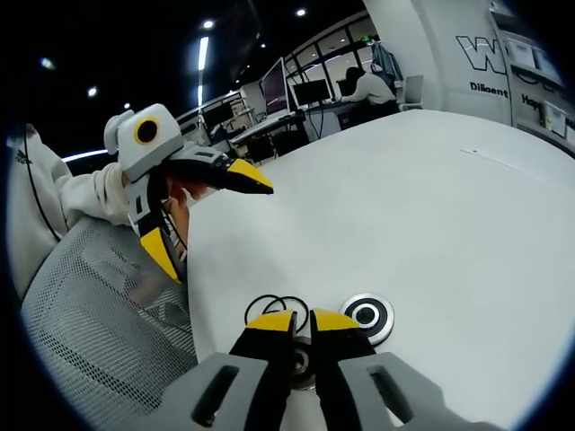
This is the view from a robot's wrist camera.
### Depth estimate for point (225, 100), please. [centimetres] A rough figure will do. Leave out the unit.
413

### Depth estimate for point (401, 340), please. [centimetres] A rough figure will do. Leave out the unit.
10

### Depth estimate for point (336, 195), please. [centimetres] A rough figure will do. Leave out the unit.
29

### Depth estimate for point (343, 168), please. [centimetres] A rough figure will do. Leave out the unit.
37

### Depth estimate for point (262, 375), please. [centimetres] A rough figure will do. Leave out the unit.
5

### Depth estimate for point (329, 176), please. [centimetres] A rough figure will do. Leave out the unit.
36

